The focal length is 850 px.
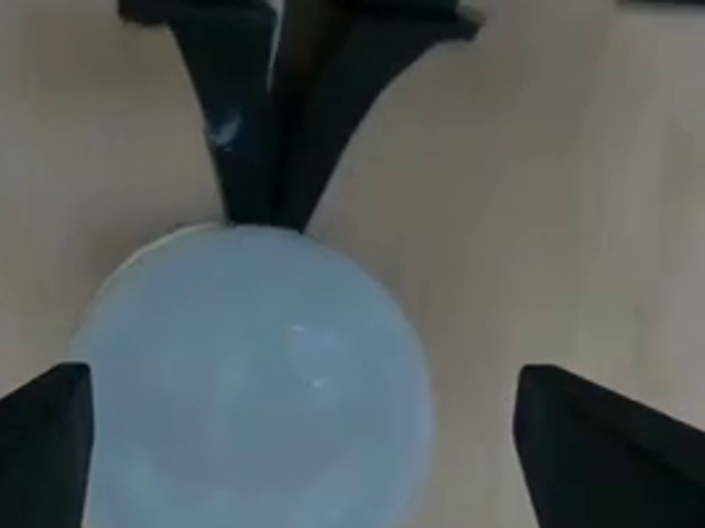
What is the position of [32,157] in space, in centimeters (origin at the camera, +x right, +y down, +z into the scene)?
(-10.0, -3.3, 25.2)

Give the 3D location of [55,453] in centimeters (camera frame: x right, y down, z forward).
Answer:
(-3.2, 2.0, 8.6)

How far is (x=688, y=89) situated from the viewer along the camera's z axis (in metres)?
0.279

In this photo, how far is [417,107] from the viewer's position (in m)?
0.267

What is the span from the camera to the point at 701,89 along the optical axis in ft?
0.916

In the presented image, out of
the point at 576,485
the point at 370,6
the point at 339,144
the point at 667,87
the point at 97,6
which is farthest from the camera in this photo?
the point at 667,87

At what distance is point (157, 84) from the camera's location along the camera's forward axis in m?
0.256

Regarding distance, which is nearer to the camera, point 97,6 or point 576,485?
point 576,485

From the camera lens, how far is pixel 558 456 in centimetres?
9.9

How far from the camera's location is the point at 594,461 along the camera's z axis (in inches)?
3.62

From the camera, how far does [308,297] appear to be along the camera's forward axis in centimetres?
15.6

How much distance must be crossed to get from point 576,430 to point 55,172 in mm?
202

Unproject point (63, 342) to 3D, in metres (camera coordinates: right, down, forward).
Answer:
(-0.092, 0.025, 0.258)

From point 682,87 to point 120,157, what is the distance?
0.176 metres

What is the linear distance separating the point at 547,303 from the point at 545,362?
1.9 cm

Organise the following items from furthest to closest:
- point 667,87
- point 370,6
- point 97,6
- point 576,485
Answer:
point 667,87 → point 97,6 → point 370,6 → point 576,485

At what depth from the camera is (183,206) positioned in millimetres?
260

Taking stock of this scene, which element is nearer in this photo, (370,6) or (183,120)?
(370,6)

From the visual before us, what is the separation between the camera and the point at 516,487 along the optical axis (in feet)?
0.928

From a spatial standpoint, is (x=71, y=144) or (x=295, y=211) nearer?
(x=295, y=211)

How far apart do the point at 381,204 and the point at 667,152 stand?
0.090 m

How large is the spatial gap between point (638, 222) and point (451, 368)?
0.074m
